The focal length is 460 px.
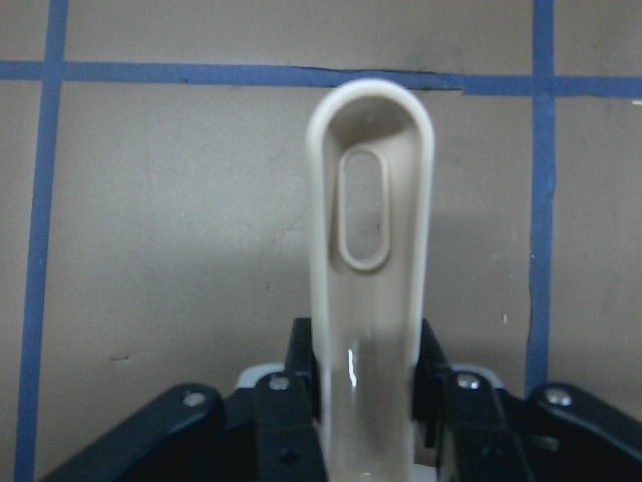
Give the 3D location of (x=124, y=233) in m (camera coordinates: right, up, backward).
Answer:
(-0.099, 0.003, -0.230)

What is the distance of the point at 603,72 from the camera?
8.71 inches

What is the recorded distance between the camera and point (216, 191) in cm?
22.8

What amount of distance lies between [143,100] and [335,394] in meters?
0.174

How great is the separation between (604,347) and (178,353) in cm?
19.8

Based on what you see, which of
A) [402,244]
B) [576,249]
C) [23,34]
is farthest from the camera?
[23,34]

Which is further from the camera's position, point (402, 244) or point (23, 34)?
point (23, 34)

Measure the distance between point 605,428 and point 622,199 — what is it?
157 mm

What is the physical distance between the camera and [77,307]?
0.228 metres

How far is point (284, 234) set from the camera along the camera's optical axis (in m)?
0.225

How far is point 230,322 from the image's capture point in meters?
0.223

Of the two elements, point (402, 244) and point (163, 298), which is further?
point (163, 298)

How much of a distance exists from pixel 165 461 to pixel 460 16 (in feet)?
0.750

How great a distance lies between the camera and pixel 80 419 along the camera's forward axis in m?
0.223

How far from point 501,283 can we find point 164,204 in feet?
0.547

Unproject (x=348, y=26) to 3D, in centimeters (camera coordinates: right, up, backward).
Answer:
(1.2, 10.6, -23.2)

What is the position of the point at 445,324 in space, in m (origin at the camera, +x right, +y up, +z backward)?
(0.056, -0.040, -0.216)

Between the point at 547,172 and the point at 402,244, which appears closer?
the point at 402,244

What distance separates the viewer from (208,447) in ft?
0.328

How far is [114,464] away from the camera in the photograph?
82 mm

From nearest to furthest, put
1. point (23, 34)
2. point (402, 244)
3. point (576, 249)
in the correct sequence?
point (402, 244) → point (576, 249) → point (23, 34)

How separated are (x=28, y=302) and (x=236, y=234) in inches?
4.30

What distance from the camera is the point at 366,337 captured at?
150mm
